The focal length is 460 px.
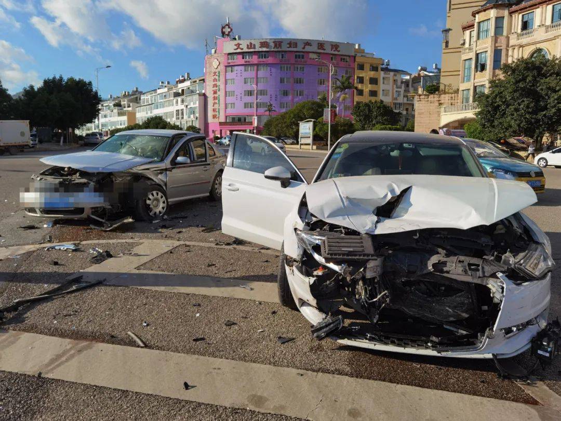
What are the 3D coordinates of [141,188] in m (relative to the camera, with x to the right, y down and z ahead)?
(-2.50, -0.40, 8.18)

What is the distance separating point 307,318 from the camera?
136 inches

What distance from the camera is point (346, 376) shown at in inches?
128

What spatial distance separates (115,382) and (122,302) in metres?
1.56

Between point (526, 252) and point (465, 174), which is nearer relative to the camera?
point (526, 252)

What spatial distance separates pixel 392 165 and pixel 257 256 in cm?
239

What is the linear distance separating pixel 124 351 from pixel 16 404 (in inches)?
33.8

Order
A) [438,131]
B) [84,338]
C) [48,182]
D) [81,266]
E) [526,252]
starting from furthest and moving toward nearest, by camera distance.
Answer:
[438,131]
[48,182]
[81,266]
[84,338]
[526,252]

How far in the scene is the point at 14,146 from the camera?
36.6 m

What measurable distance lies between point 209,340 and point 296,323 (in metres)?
0.82

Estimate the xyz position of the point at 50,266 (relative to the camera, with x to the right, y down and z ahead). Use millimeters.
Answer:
(-2903, 710, 5734)

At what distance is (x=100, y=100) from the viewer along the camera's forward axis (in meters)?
63.1

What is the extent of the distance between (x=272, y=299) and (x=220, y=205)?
19.5ft

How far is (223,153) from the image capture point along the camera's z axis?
11.1 metres

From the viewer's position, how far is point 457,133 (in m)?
21.3

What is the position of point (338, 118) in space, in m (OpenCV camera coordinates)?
(8.65, -13.69, 67.94)

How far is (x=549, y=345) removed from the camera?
10.0ft

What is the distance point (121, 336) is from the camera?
12.7ft

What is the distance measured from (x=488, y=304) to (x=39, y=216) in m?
7.04

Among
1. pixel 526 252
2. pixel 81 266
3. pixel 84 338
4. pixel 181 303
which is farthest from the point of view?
pixel 81 266

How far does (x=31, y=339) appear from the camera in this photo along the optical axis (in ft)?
12.5

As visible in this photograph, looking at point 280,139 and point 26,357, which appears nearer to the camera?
point 26,357

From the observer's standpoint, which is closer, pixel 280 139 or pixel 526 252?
pixel 526 252
